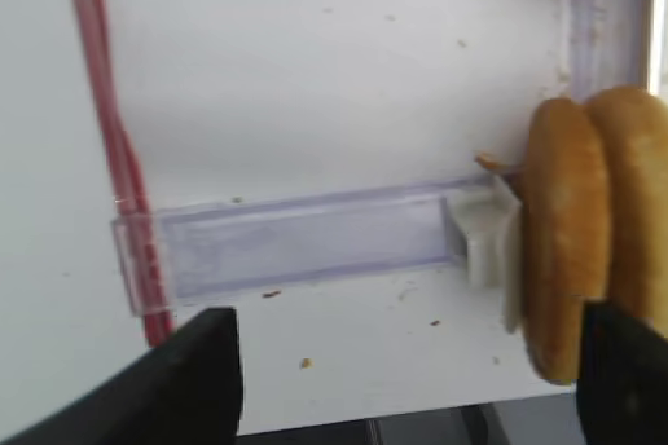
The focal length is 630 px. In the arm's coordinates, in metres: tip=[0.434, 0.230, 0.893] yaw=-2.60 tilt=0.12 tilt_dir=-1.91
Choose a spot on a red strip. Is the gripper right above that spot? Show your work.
Red strip: at (133, 194)
Spot straight below the gripper: (375, 182)
Offset right in the image: about -0.088 m
Offset up in the image: about -0.003 m
Image right, in the arm's axes = (cos(yaw), sin(yaw)) = (cos(-2.60), sin(-2.60)) = (-0.857, -0.516)
Image up, in the arm's axes = (-sin(yaw), cos(yaw)) = (0.516, -0.857)
Move = offset right * image right + offset up * image up = -0.088 * (-0.857, -0.516) + (-0.003) * (0.516, -0.857) = (0.074, 0.048) m
Goal = tip + move = (0.434, 0.230) + (0.074, 0.048) = (0.508, 0.278) m
Length of the move = sqrt(0.074^2 + 0.048^2) = 0.088 m
Lined up (within 0.02 m)? 0.088 >= 0.02, so no
